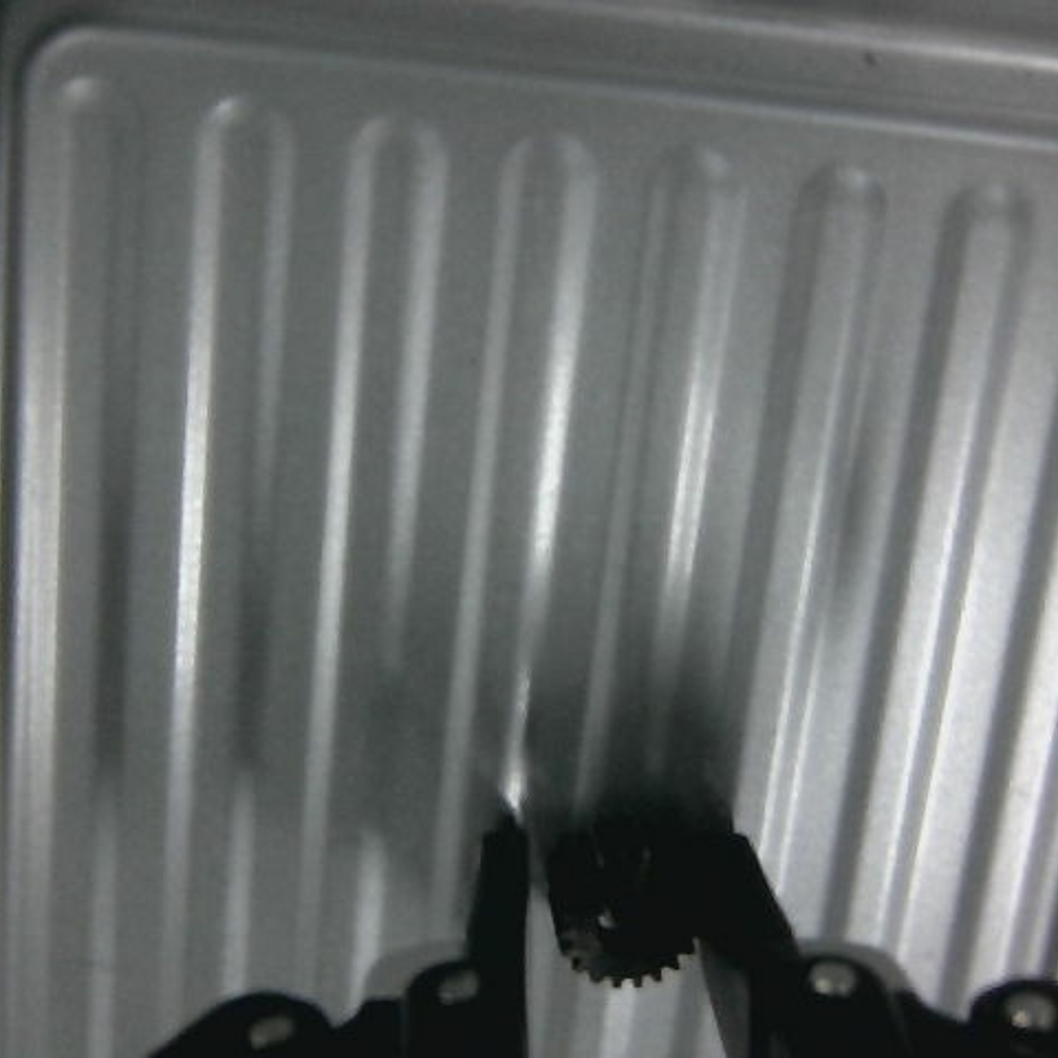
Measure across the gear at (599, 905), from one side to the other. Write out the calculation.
Physical size: about 1.8 cm
Edges: (554, 914), (680, 891)
Size in the image = sqrt((680 - 554)^2 + (914 - 891)^2) = 128 px
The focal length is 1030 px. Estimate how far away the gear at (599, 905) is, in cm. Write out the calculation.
Depth = focal length * physical size / size in the image = 1030 * 1.8 / 128 = 14.5 cm
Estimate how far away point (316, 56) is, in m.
0.135
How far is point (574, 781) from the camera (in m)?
0.153
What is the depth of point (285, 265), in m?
0.140
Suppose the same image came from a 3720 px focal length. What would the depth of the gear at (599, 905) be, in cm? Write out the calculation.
Depth = focal length * physical size / size in the image = 3720 * 1.8 / 128 = 52.3 cm
